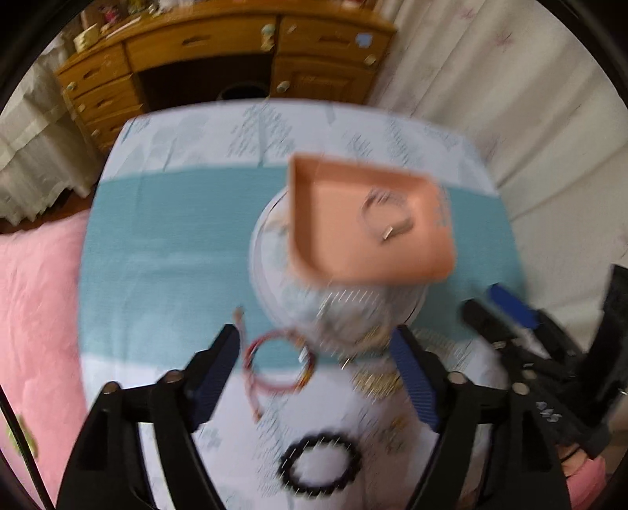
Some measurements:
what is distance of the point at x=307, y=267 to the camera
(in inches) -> 9.5
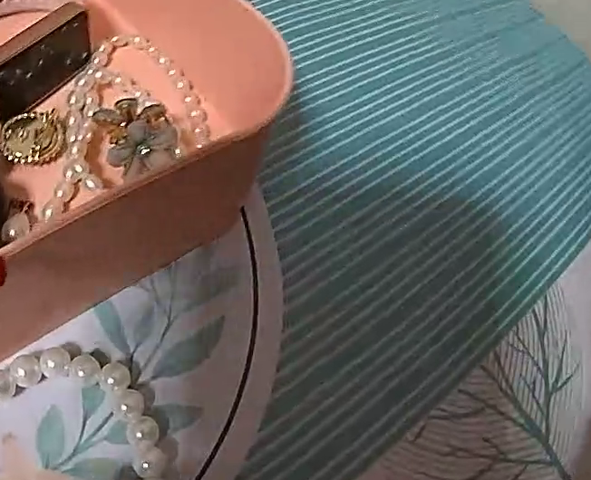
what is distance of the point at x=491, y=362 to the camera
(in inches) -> 6.4
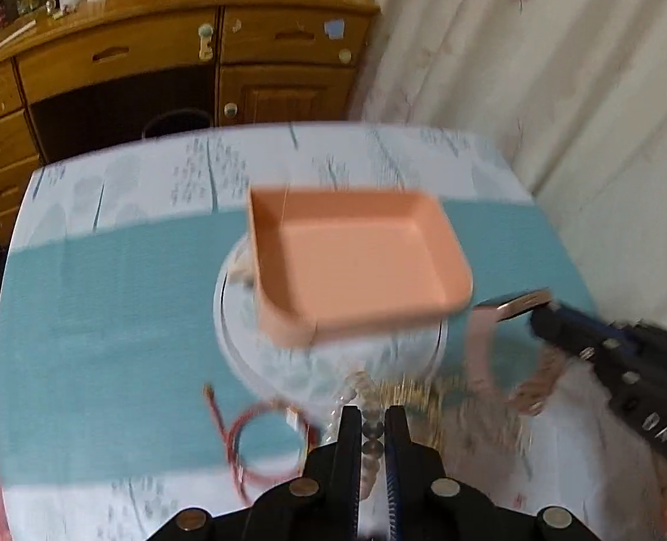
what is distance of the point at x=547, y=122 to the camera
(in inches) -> 16.5
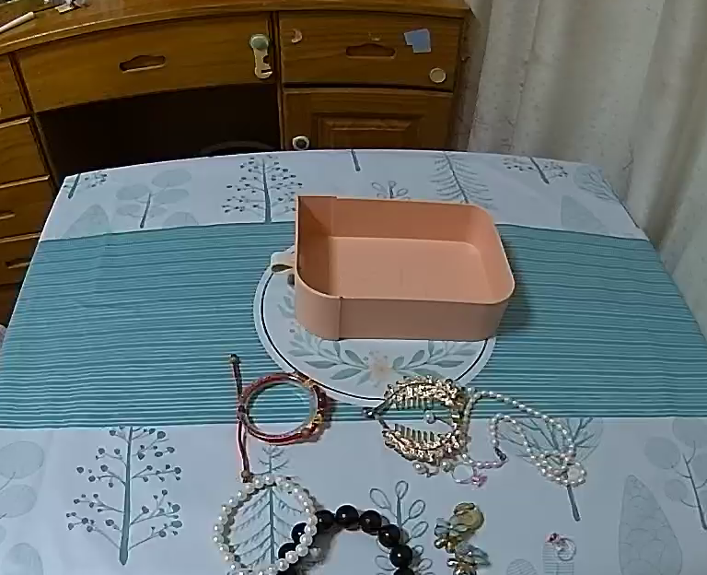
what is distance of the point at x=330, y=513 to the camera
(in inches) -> 13.3
